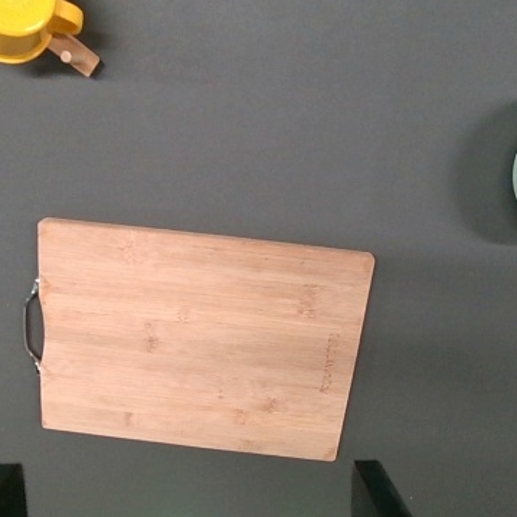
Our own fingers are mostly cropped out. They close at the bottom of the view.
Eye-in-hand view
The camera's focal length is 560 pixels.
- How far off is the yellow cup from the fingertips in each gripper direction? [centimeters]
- The yellow cup is 14.6 cm left, 24.1 cm up and 25.6 cm forward.
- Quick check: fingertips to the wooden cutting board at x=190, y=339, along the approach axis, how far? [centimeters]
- 41.1 cm.
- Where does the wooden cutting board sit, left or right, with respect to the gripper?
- Left, as far as I can tell.
